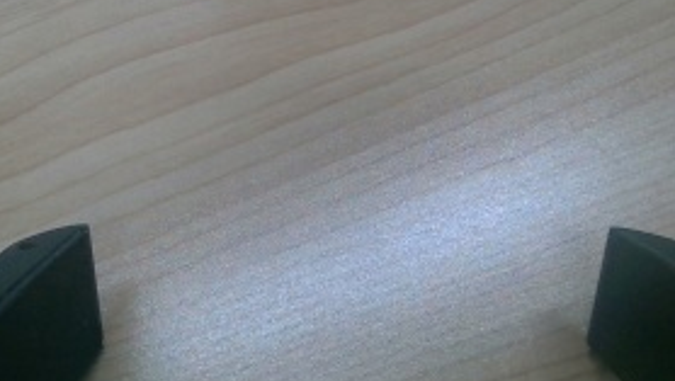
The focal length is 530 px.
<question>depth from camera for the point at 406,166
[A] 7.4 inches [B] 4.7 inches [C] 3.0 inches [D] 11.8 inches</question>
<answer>[B]</answer>
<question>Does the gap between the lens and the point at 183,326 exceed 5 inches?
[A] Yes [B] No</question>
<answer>[B]</answer>
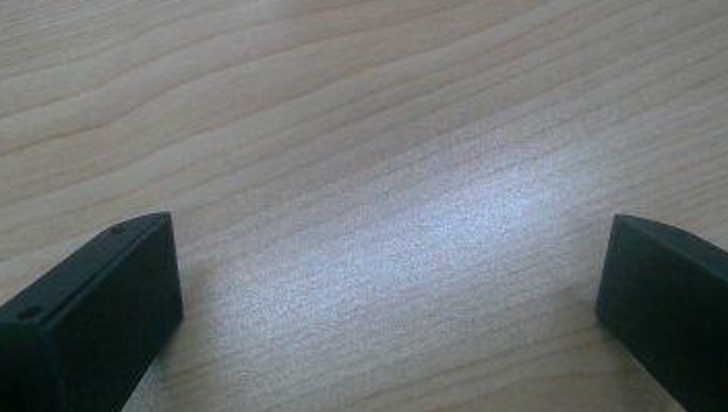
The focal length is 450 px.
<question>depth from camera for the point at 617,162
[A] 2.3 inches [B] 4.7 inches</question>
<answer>[B]</answer>
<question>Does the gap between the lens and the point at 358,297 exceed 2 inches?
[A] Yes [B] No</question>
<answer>[A]</answer>
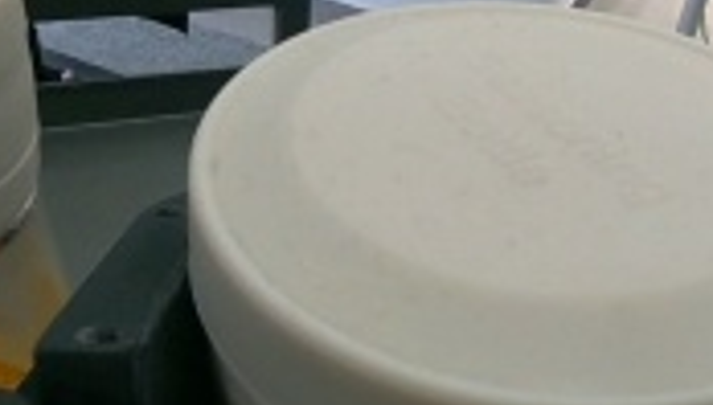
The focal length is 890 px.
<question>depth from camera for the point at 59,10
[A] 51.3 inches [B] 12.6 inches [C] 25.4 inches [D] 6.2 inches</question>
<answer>[B]</answer>
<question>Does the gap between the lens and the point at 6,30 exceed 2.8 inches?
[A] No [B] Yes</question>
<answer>[B]</answer>
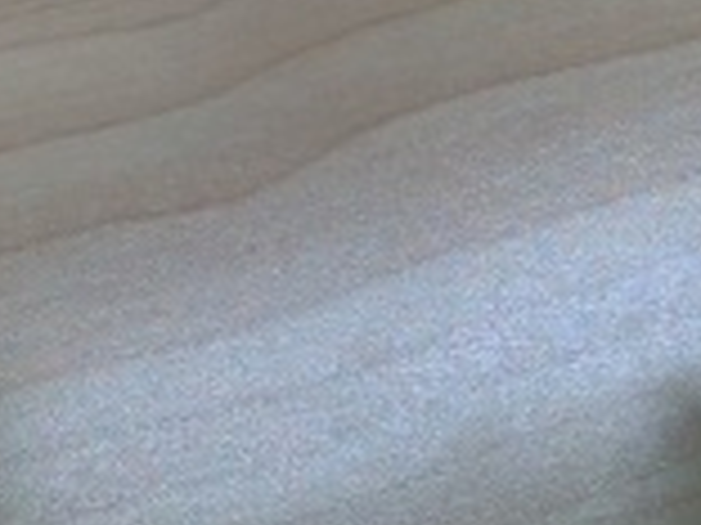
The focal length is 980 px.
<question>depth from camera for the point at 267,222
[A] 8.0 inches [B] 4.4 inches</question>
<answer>[B]</answer>
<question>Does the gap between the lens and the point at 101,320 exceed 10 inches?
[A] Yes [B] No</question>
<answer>[B]</answer>
